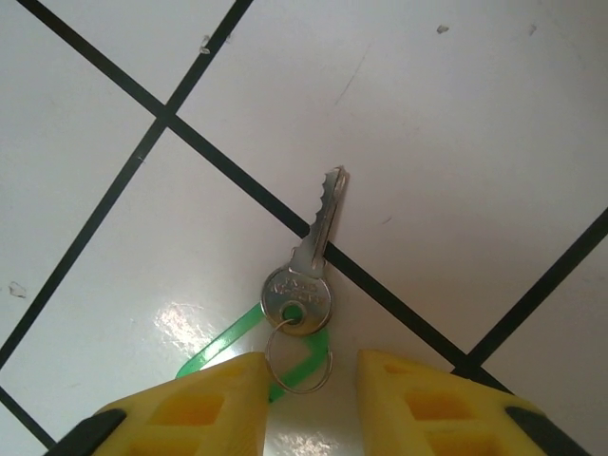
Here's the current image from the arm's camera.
How far away does the green tag @ column 217, row 346 sit from the point where this was shot?

10.1 cm

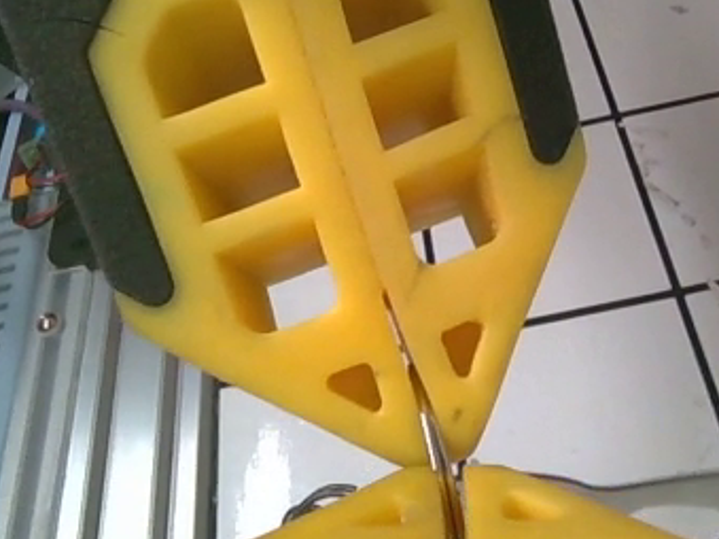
How far away does the spot at column 594, row 480 sit from the point where this was shot?

30.9 cm

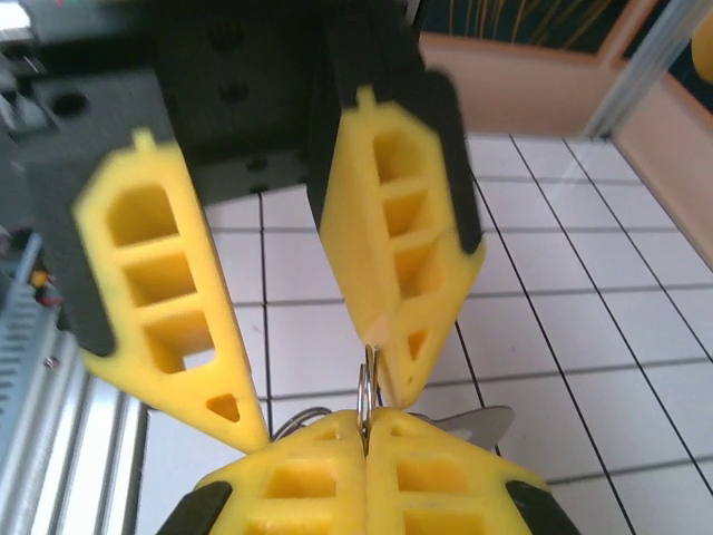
How far away does the spot at column 208, row 273 sit from the point where this was shot?

8.0 cm

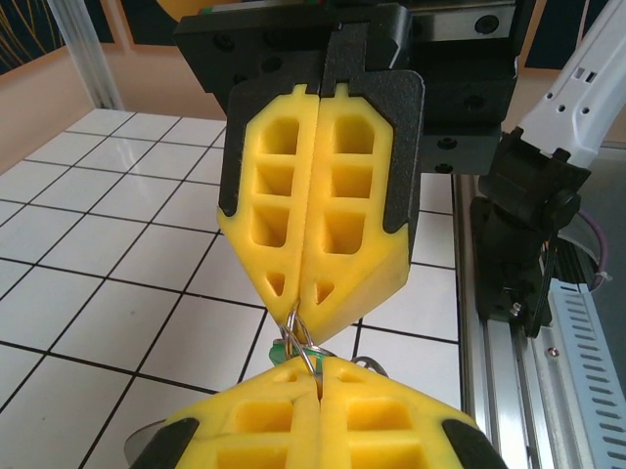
How far away does the spot at column 564, row 29 sit from the point where this was shot?

55.9 cm

